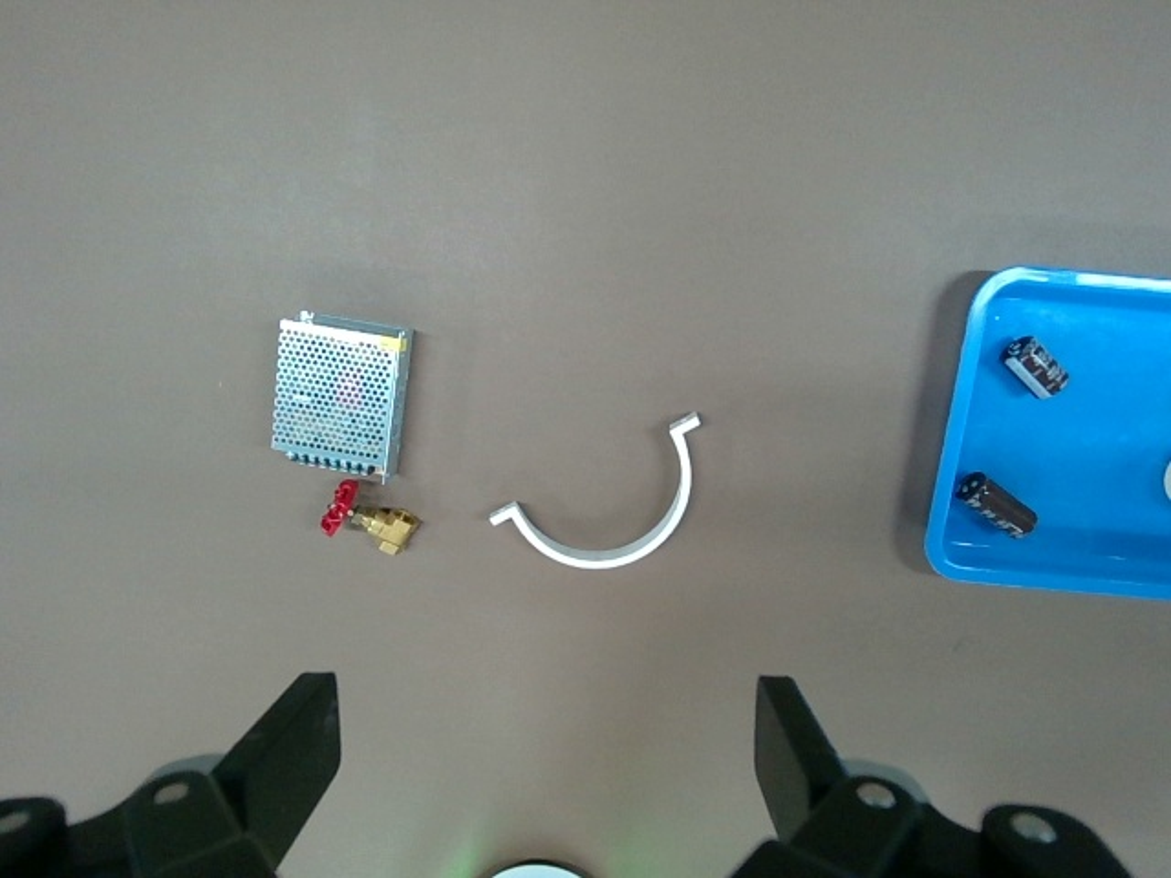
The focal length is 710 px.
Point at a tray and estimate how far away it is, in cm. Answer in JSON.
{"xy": [1084, 452], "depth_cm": 60.6}
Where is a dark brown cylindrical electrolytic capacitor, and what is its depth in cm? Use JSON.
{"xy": [977, 489], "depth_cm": 58.7}
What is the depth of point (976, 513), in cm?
61.6
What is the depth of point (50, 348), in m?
0.617
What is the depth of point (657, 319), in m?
0.596
